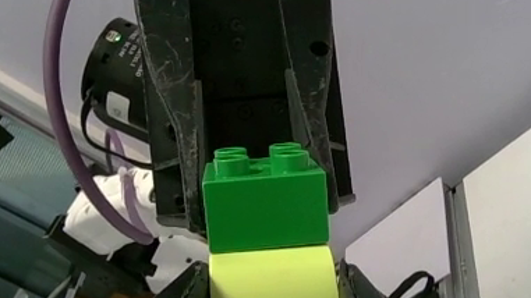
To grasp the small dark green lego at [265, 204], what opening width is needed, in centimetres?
Roughly 3.2 centimetres
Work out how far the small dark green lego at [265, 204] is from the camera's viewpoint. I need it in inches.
Roughly 5.5 inches
